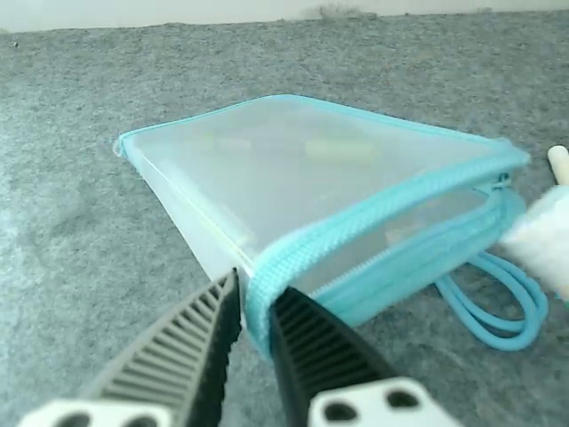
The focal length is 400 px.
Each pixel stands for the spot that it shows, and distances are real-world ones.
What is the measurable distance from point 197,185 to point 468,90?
0.24m

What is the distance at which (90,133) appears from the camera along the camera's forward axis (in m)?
0.28

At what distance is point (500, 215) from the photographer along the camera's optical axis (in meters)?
0.14

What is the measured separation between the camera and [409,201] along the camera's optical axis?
0.390ft

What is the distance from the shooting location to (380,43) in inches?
13.87

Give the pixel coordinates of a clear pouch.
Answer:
(311,187)

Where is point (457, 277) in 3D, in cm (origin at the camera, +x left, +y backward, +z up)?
(-9.3, -21.5, -3.3)

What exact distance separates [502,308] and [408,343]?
5.4 cm

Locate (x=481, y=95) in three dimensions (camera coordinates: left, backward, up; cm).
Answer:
(-14.9, -30.3, 9.0)

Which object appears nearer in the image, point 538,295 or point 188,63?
point 538,295

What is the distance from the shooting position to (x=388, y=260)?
0.12 meters

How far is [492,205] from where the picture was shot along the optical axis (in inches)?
5.53

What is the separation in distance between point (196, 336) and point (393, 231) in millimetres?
67

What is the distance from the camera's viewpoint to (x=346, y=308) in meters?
0.12

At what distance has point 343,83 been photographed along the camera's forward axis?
1.039 feet

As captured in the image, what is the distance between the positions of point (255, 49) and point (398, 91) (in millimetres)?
130

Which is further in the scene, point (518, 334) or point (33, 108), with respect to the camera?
point (33, 108)

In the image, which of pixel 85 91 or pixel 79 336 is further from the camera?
pixel 85 91
